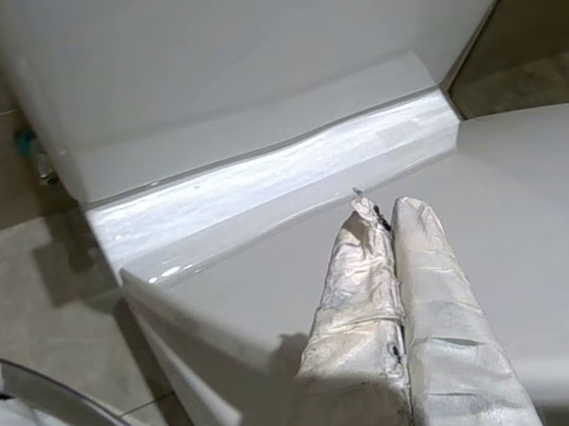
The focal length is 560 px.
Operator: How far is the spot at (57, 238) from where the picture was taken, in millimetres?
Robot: Looks like 982 mm.
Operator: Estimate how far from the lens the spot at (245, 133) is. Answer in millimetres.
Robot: Somewhere near 529 mm.
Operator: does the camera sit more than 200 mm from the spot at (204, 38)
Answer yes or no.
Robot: yes
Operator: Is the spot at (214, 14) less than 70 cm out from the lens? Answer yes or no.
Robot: yes
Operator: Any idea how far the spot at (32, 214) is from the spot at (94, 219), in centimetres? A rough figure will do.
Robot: Around 51 cm.
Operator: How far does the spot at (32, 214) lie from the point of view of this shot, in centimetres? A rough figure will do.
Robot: Roughly 98 cm from the viewpoint.
